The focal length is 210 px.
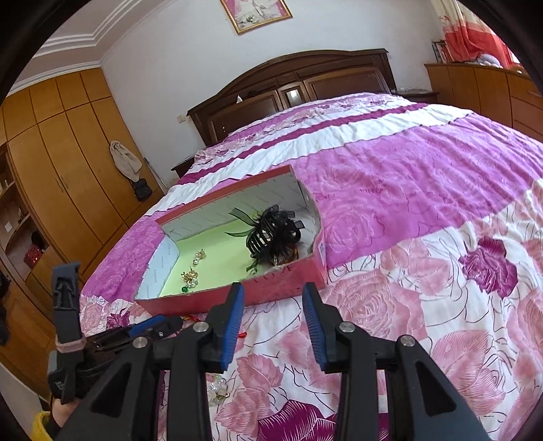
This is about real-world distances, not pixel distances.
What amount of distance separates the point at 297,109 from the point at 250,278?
4.929 feet

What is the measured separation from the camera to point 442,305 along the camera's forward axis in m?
0.126

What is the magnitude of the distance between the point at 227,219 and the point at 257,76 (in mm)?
1839

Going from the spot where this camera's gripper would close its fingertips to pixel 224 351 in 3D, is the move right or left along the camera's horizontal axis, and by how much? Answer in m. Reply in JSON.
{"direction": "left", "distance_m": 0.019}

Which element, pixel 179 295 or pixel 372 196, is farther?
pixel 372 196

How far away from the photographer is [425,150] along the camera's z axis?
327 millimetres

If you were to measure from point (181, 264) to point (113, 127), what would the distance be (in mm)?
2476

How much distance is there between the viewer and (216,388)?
0.158 metres

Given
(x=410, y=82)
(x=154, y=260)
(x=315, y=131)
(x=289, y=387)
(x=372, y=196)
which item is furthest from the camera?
(x=410, y=82)

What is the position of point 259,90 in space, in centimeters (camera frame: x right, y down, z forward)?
(-12.2, -134.7, 158.7)

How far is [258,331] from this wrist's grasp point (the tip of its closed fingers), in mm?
93

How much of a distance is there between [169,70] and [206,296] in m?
2.391

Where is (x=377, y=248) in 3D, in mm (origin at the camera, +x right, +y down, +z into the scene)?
(117, 14, 212)

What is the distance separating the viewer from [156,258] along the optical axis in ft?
1.088

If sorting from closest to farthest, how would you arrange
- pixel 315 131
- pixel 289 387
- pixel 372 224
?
pixel 289 387 < pixel 372 224 < pixel 315 131

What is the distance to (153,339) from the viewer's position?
0.569 ft

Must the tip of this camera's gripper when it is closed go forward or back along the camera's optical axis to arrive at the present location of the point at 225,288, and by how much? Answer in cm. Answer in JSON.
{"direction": "forward", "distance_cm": 7.6}

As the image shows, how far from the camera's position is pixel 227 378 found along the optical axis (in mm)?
166

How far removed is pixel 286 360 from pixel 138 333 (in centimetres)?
16.9

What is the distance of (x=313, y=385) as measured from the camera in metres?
0.131

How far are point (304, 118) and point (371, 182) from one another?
3.325ft

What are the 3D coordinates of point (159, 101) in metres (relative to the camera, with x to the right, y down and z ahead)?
(-1.229, -1.461, 1.678)

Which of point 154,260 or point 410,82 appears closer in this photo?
point 154,260

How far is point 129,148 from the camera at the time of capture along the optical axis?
6.153 ft

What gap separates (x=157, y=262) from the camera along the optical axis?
13.04 inches

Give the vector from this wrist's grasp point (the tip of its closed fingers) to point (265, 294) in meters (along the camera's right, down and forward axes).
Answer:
(-0.008, 0.025, 0.084)

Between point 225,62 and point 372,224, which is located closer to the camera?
point 372,224
